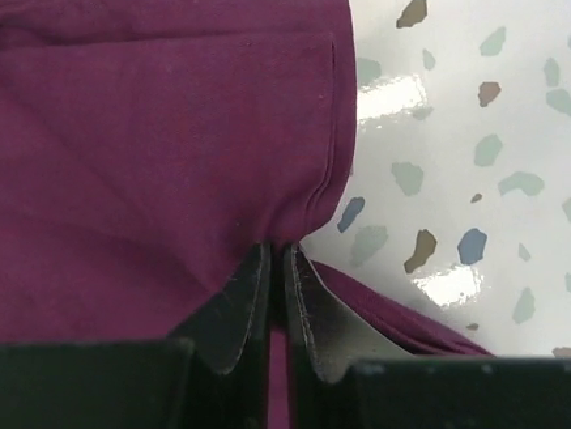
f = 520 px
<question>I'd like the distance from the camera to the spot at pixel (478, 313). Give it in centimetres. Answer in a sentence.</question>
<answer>Seen from the camera, the spot at pixel (478, 313) lies at a depth of 22.1 cm.</answer>
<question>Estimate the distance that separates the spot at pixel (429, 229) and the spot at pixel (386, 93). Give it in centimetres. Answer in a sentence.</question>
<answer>Taking depth into account, the spot at pixel (429, 229) and the spot at pixel (386, 93) are 5.9 cm apart.</answer>
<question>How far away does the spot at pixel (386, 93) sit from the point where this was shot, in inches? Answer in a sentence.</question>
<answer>The range from the camera to the spot at pixel (386, 93) is 8.1 in.</answer>
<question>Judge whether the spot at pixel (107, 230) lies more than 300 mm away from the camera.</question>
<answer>No</answer>
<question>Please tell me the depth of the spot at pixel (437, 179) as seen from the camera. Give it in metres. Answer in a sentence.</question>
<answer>Looking through the camera, the spot at pixel (437, 179) is about 0.212 m away.</answer>
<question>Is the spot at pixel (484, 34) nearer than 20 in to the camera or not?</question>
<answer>Yes</answer>
